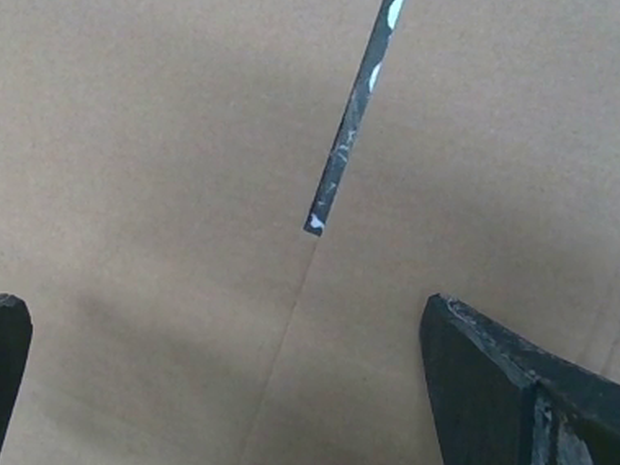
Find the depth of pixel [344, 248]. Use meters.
0.159 m.
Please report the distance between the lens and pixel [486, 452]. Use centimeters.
11.2 cm.
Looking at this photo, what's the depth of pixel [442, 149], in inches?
6.1 in.
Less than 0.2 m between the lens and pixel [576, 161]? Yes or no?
Yes.
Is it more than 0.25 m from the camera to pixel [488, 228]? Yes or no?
No.
